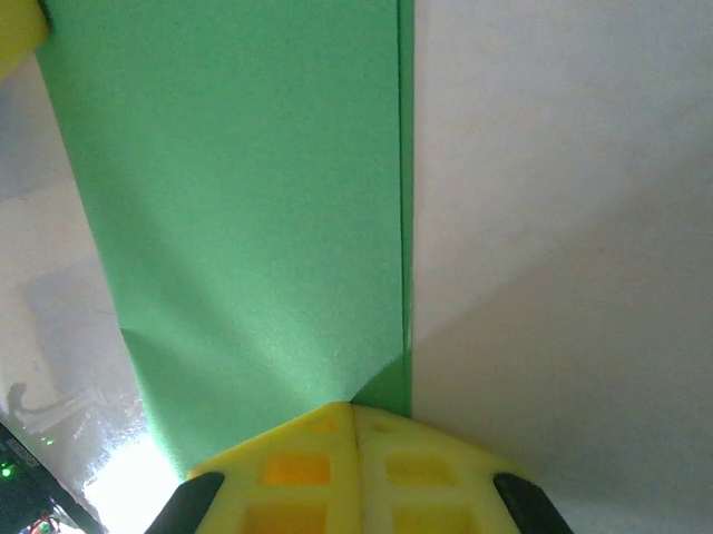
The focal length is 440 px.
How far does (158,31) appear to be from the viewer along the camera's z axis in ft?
0.236

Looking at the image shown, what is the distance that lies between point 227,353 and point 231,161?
5.0 centimetres

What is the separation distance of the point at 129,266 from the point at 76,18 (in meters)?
0.057

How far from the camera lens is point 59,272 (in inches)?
5.72

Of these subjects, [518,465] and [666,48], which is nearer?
[666,48]

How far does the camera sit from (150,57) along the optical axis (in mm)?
76

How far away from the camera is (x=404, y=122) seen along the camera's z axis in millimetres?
54

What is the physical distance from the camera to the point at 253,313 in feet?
0.303

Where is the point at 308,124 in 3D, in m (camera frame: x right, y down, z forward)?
(-0.007, -0.021, 0.064)

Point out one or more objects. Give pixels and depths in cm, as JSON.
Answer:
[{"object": "sheet", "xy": [246, 200], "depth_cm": 7.8}]

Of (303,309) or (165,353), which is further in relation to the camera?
(165,353)

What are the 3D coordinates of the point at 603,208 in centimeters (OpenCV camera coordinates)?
(2.7, -0.6, 4.7)

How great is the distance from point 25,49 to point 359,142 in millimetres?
78

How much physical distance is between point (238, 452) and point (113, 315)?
0.089 m

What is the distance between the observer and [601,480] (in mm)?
62

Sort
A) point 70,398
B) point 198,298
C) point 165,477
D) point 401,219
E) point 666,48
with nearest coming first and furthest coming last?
point 666,48 < point 401,219 < point 198,298 < point 165,477 < point 70,398

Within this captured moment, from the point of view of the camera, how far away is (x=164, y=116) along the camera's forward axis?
8.1 centimetres

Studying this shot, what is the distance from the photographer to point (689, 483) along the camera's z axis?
0.182 feet
